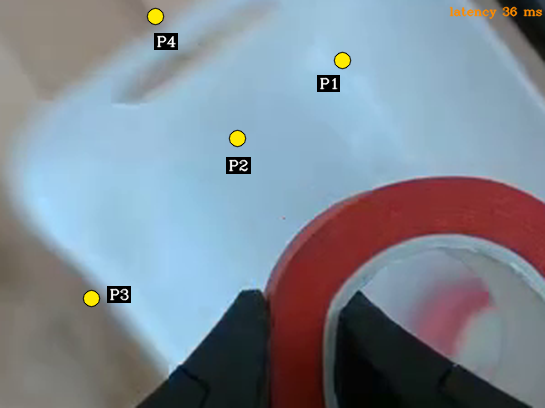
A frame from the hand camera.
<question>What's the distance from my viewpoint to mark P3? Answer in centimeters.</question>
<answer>About 23 cm</answer>
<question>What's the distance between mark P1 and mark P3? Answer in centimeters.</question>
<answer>About 14 cm</answer>
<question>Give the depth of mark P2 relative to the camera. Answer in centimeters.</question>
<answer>About 24 cm</answer>
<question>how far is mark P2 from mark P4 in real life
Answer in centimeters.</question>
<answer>About 6 cm</answer>
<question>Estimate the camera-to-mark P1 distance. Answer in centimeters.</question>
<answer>About 26 cm</answer>
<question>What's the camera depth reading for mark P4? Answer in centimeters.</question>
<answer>About 25 cm</answer>
